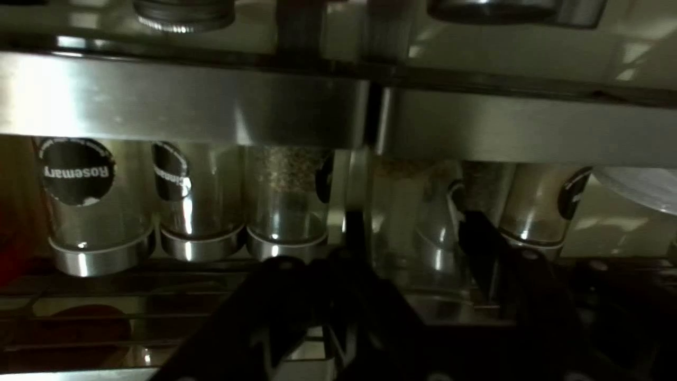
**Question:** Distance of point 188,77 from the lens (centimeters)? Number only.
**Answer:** 12.2

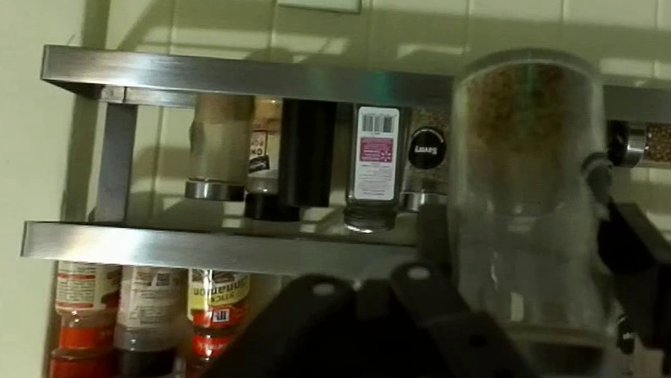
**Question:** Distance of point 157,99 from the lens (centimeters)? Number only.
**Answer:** 51.7

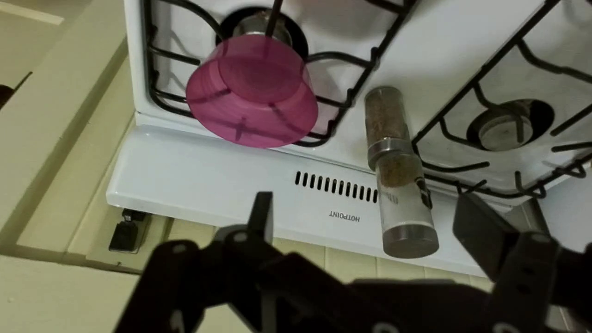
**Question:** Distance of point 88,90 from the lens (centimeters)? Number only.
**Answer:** 49.8

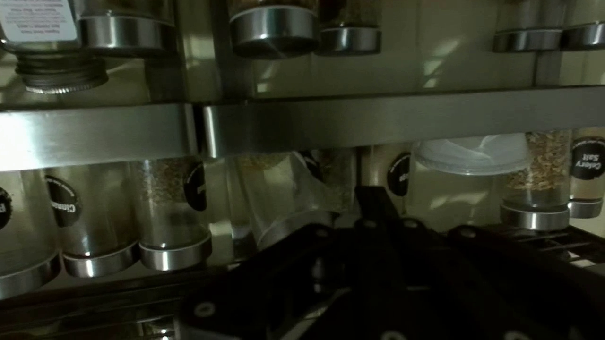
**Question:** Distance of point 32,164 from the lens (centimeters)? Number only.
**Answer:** 14.8

